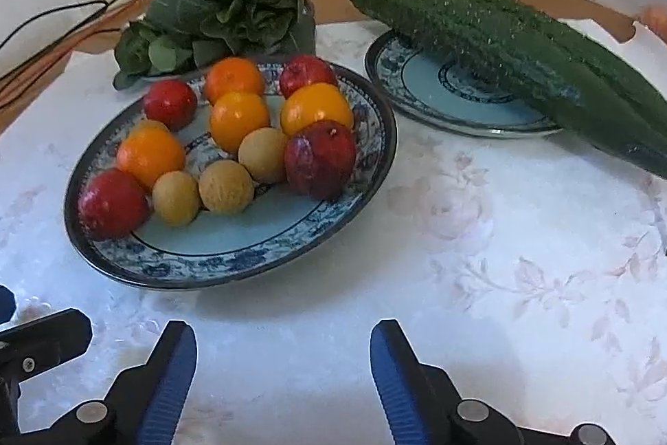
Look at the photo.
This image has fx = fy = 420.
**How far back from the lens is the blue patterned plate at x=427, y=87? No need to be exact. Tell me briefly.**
Somewhere near 24 centimetres.

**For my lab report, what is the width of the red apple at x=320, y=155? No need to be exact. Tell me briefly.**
Close to 3 centimetres.

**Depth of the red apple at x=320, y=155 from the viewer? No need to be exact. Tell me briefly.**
17 centimetres from the camera.

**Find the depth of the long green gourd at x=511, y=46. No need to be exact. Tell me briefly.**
It's roughly 18 centimetres from the lens.

